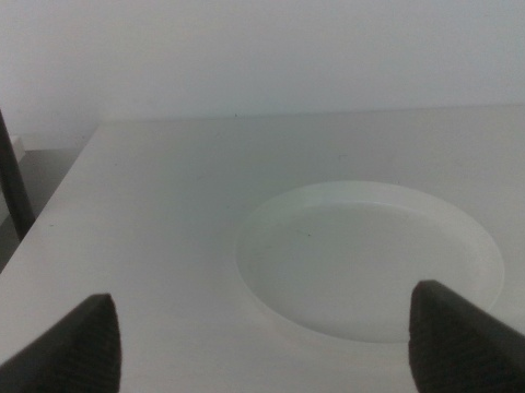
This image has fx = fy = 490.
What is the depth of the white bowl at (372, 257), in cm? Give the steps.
True size ~ 18.9 cm
Edges: (238, 244), (502, 280)
Size in the image = sqrt((502 - 238)**2 + (280 - 244)**2) = 266 px
Distance from the camera = focal length * true size / size in the image = 490 * 18.9 / 266 = 34.8 cm
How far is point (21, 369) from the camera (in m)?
0.083
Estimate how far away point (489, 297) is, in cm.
32.1
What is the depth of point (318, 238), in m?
0.406
